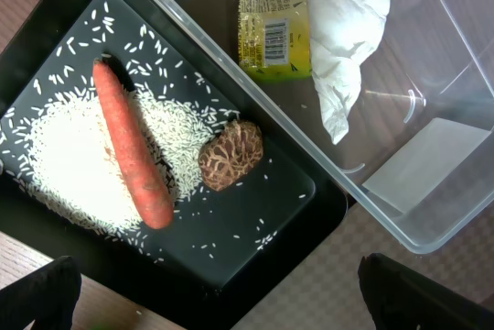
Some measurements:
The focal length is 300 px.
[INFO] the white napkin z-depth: 217 millimetres.
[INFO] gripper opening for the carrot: 23 millimetres.
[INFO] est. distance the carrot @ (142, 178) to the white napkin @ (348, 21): 193 millimetres.
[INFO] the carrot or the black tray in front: The carrot.
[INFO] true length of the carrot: 132 millimetres.
